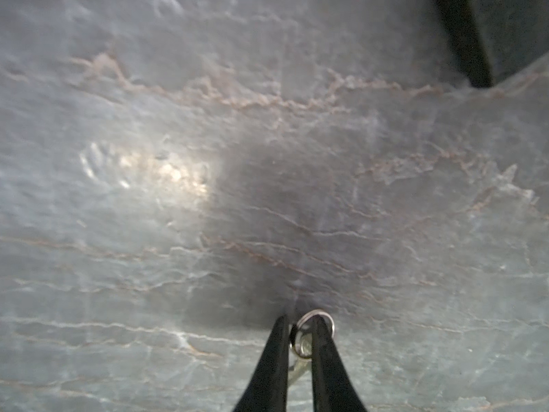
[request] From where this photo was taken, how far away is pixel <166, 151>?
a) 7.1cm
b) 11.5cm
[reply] a)
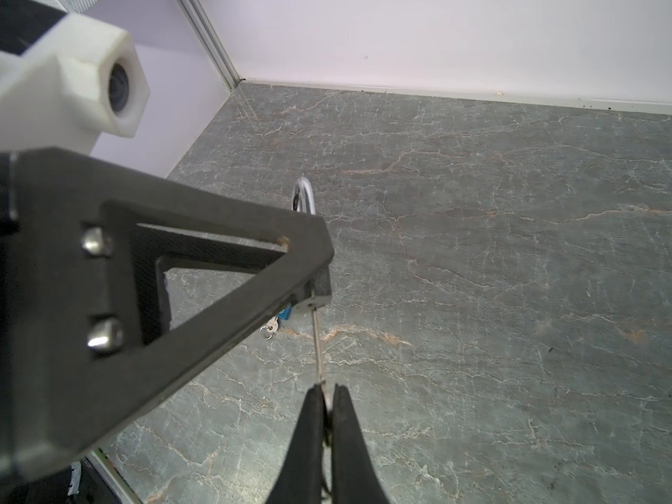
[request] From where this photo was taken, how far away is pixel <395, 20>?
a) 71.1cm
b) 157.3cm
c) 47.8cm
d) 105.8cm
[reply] c)
